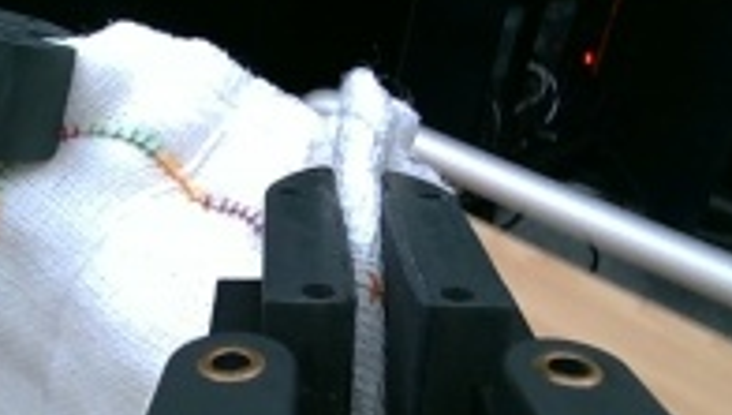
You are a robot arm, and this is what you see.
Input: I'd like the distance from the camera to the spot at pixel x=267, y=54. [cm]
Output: 154.1 cm.
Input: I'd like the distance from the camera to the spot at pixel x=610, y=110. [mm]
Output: 2013 mm.
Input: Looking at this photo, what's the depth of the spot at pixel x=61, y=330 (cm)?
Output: 14.5 cm.
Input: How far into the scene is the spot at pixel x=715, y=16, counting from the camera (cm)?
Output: 161.2 cm.
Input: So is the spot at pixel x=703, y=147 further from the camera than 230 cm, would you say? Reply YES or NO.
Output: NO.
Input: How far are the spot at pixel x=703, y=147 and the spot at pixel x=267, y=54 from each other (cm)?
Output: 83.7 cm.
